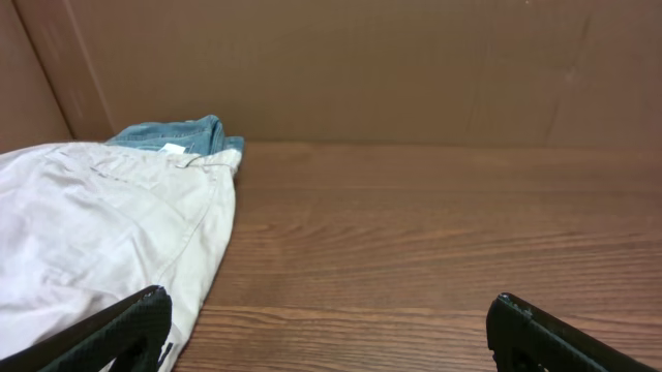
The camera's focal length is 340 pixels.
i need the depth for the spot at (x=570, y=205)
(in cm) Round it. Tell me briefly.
From the viewpoint of this photo, the spot at (x=570, y=205) is 45 centimeters away.
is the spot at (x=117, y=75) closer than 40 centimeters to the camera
No
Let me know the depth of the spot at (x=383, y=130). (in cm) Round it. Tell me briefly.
Looking through the camera, the spot at (x=383, y=130) is about 62 centimeters away.
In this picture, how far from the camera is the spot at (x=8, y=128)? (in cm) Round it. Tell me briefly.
The spot at (x=8, y=128) lies at roughly 55 centimeters from the camera.
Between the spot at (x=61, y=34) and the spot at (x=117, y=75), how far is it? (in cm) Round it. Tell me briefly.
Measured point to point, the spot at (x=117, y=75) and the spot at (x=61, y=34) are 10 centimeters apart.
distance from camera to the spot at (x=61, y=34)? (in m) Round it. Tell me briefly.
From the viewpoint of this photo, the spot at (x=61, y=34) is 0.57 meters away.
